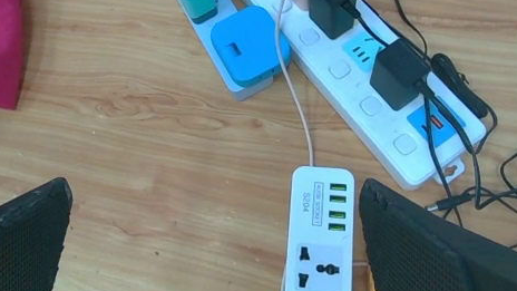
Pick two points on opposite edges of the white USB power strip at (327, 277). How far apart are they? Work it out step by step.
True span ≈ 4.7 cm
Edges: (286, 276), (351, 279)
Apparent span = √((351 - 286)² + (279 - 276)²) = 65 px
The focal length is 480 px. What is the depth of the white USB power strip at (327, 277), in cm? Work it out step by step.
Depth = focal length · true span / apparent span = 480 · 4.7 / 65 = 34.7 cm
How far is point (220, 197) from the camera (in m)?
0.423
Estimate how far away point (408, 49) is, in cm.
35.8
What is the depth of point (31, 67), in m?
0.500
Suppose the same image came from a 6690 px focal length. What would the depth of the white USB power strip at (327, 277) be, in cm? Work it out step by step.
Depth = focal length · true span / apparent span = 6690 · 4.7 / 65 = 483.7 cm
